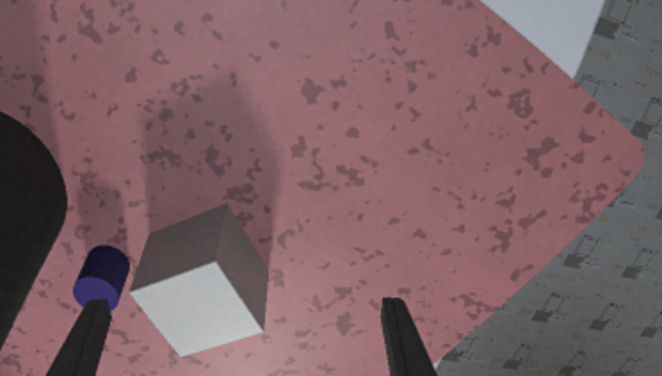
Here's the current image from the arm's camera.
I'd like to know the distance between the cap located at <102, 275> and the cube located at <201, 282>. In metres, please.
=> roughly 0.054 metres
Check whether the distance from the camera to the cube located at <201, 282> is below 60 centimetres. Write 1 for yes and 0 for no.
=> 1
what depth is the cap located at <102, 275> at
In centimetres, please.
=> 26.6 centimetres.
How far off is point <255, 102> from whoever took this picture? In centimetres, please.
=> Depth: 24.8 centimetres.
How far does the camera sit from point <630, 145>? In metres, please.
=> About 0.263 metres.
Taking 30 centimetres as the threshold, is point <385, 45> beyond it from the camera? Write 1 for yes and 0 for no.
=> 0
